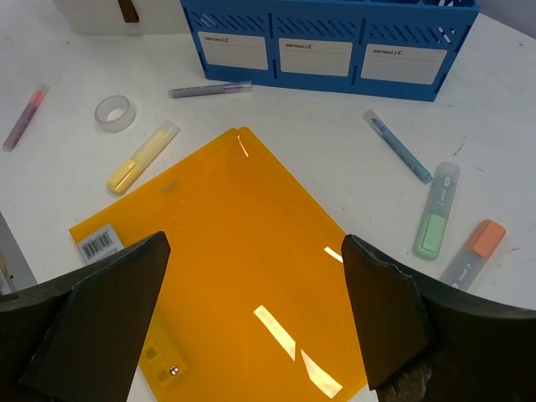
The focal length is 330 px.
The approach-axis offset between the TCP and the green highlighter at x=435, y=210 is 13.6 centimeters.
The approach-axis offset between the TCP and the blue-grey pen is 22.3 centimeters.
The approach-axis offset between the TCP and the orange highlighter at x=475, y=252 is 8.9 centimeters.
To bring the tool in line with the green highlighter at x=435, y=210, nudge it right.
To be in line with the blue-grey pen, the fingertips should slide 16.3 centimeters right.
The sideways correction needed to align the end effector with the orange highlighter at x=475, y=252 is 21.3 centimeters right.
